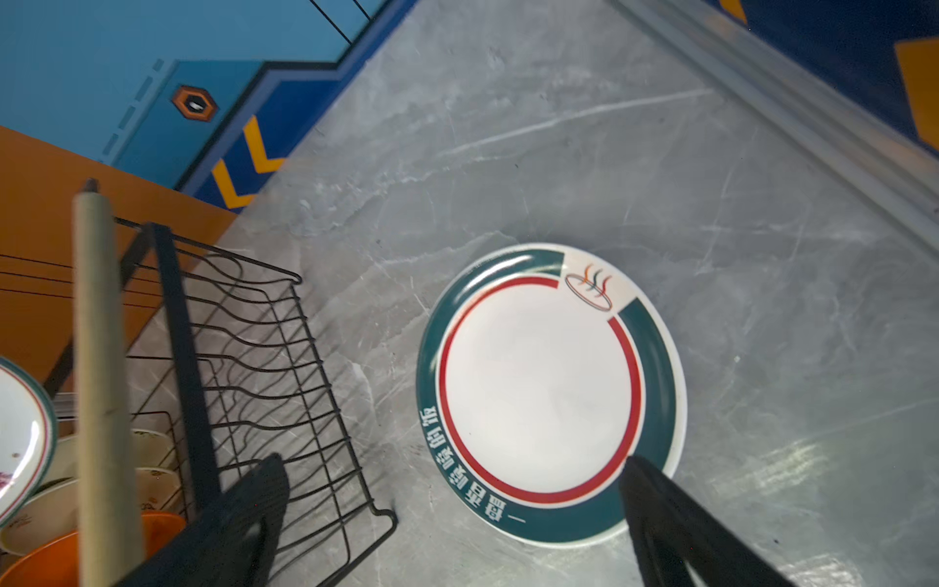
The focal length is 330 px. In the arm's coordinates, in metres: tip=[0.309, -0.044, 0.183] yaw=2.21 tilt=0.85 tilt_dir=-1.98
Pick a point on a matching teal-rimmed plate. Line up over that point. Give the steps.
Matching teal-rimmed plate: pixel (552, 377)
Where the gripper would land: (567, 412)
Offset right in the image ≈ -0.009 m
Offset up in the image ≈ 0.022 m
Image right, in the arm's axes = (cos(yaw), sin(yaw)) = (cos(2.21), sin(2.21)) = (-0.597, 0.803)
Image up, in the arm's axes = (-sin(yaw), cos(yaw)) = (-0.803, -0.597)
Move = offset right * image right + offset up * image up = -0.009 * (-0.597, 0.803) + 0.022 * (-0.803, -0.597) = (-0.012, -0.020) m
Target = tip + move = (0.309, -0.044) + (-0.012, -0.020) = (0.297, -0.064) m
Distance to move = sqrt((-0.012)^2 + (-0.020)^2) = 0.023 m
Lined up before moving (within 0.02 m)? 0.023 >= 0.02, so no
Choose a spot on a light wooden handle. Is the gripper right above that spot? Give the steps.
Light wooden handle: pixel (109, 510)
Where the gripper would land: (567, 412)
Offset right in the image ≈ -0.162 m
Offset up in the image ≈ -0.029 m
Image right, in the arm's axes = (cos(yaw), sin(yaw)) = (cos(2.21), sin(2.21)) = (-0.597, 0.803)
Image up, in the arm's axes = (-sin(yaw), cos(yaw)) = (-0.803, -0.597)
Move = offset right * image right + offset up * image up = -0.162 * (-0.597, 0.803) + (-0.029) * (-0.803, -0.597) = (0.120, -0.113) m
Target = tip + move = (0.309, -0.044) + (0.120, -0.113) = (0.429, -0.157) m
Distance to move = sqrt(0.120^2 + (-0.113)^2) = 0.165 m
Lined up (within 0.02 m)? 0.165 >= 0.02, so no
